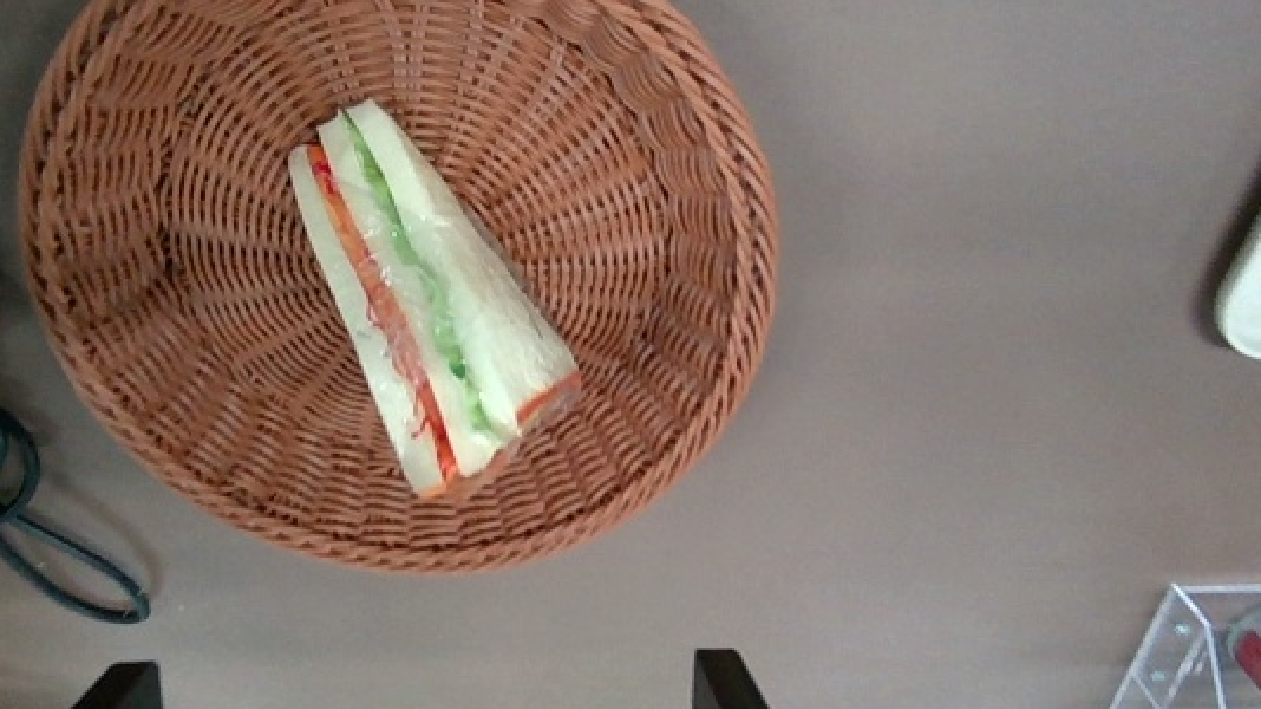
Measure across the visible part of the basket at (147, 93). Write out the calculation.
Real size ≈ 28.5 cm
Edges: (22, 228), (775, 228)
Apparent size = 775 − 22 = 753 px
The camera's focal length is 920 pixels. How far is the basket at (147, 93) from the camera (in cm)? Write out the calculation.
Depth = focal length × real size / apparent size = 920 × 28.5 / 753 = 34.8 cm
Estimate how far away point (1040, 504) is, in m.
0.498
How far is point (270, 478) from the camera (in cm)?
42.8
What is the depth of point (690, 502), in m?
0.491
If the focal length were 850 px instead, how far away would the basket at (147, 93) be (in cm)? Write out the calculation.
Depth = focal length × real size / apparent size = 850 × 28.5 / 753 = 32.2 cm
